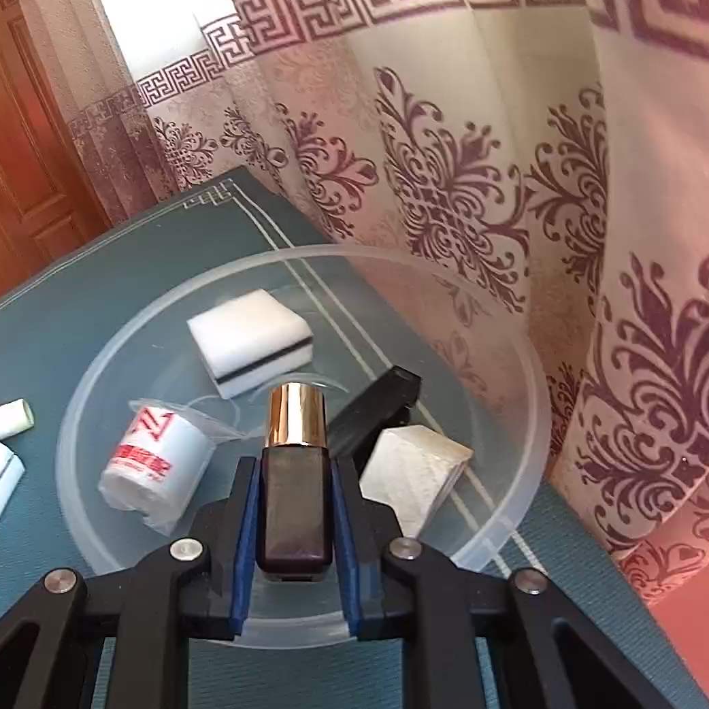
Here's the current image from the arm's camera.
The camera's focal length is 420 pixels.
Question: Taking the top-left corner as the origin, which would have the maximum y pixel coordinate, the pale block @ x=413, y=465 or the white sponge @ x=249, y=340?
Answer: the pale block

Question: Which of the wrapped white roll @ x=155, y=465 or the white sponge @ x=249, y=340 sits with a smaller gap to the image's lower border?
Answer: the wrapped white roll

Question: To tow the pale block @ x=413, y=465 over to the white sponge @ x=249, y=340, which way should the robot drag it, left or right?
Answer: left

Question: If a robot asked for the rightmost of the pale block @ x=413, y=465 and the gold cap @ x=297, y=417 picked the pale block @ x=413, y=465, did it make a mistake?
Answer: no

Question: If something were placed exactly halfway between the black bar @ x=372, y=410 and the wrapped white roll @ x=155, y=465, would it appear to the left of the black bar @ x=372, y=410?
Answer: yes

